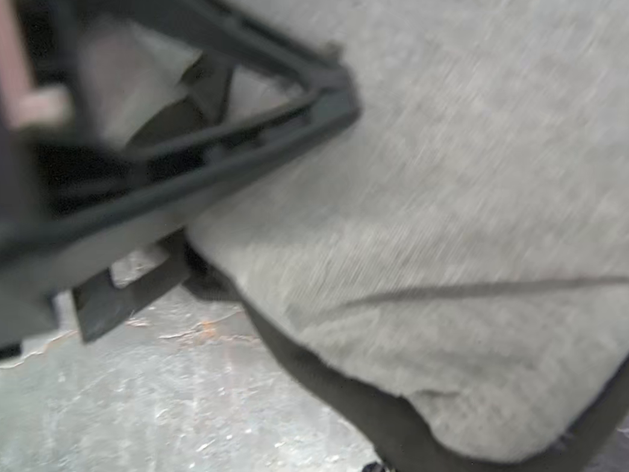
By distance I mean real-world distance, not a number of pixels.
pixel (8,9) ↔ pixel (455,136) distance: 88 millimeters
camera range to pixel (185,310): 212 millimeters
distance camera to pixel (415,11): 121 millimeters
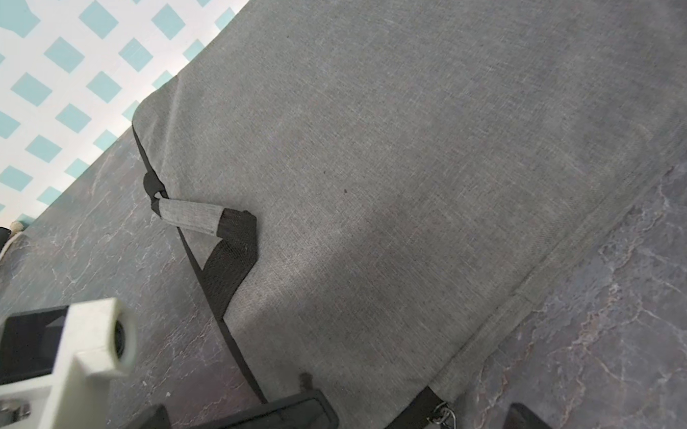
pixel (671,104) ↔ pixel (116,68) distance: 577 millimeters
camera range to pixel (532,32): 208 millimeters
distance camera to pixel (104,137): 520 millimeters
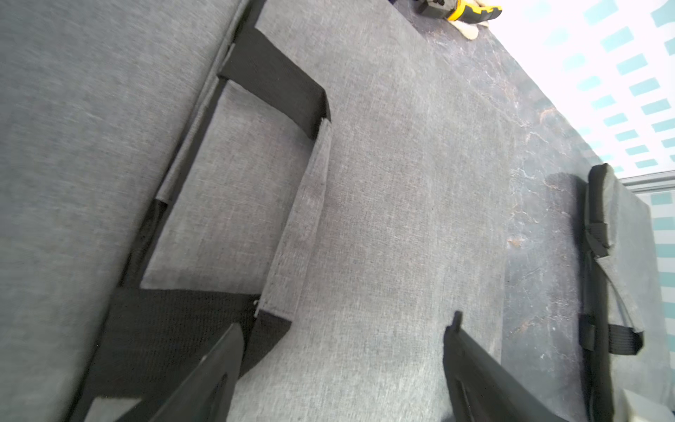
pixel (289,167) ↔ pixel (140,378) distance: 112 millimeters
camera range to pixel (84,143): 102 millimeters
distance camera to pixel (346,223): 149 millimeters
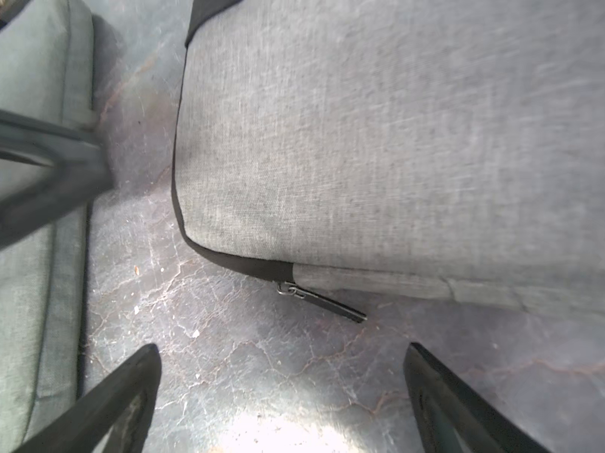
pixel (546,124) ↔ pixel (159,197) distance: 206 millimeters
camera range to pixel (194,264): 159 millimeters
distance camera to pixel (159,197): 180 millimeters
